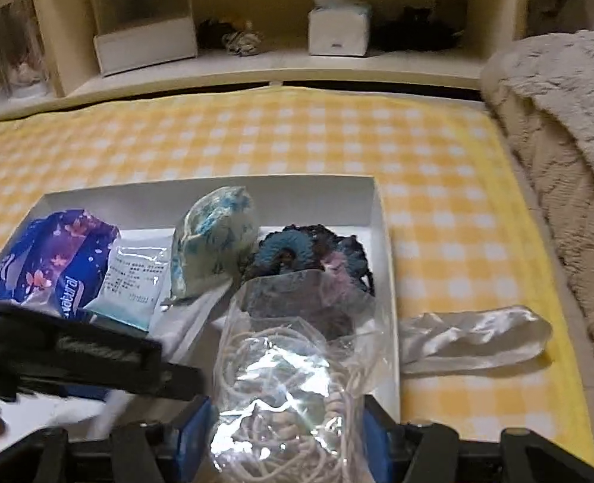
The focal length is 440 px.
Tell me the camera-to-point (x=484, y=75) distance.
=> 20.7 in
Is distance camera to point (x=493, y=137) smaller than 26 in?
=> yes
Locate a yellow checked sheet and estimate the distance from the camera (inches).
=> (x=456, y=191), 16.2 in
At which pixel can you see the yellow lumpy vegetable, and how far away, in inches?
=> I can't tell, because I don't see any yellow lumpy vegetable.
